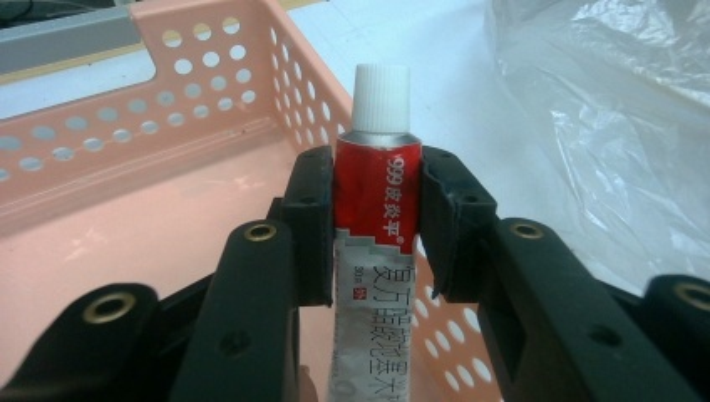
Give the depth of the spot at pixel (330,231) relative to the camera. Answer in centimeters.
~8.8 cm
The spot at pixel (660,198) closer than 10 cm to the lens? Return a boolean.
false
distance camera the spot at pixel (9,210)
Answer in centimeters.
~19.7 cm
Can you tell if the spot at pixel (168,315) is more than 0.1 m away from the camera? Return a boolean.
false
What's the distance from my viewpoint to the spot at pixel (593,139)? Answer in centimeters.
~25.6 cm
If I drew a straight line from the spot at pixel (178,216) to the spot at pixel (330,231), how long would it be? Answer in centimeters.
~15.0 cm
